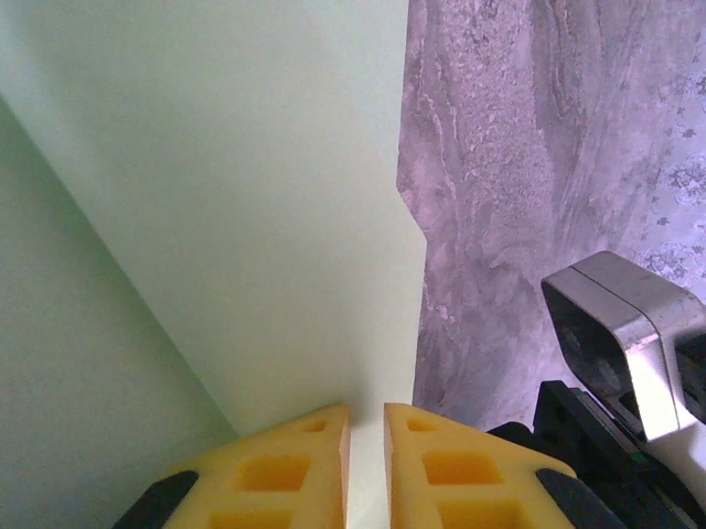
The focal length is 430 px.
Distance, the spot seen at (244, 198) to the spot at pixel (587, 174)? Round it. About 23 cm.
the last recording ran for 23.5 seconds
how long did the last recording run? the last recording ran for 23.5 seconds.
What is the true 3D distance from the spot at pixel (587, 223) to the spot at pixel (574, 93)? Round it. About 11 cm.
How much distance separates the camera from the spot seen at (244, 198)? Round it. About 7 cm.
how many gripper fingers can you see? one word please two
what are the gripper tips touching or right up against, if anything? a smooth pale surface, it seems
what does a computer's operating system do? it manages the hardware and lets other programs run.
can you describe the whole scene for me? a large, smooth, pale greenish surface with a diagonal edge or crease fills the left side. to the right is a purplish, marbled surface with a floral pattern near the far edge. yellow jaws come in from the bottom, with a silver and black device at the lower right.
Depth reading at the spot at pixel (388, 130)? Round it. About 10 cm.
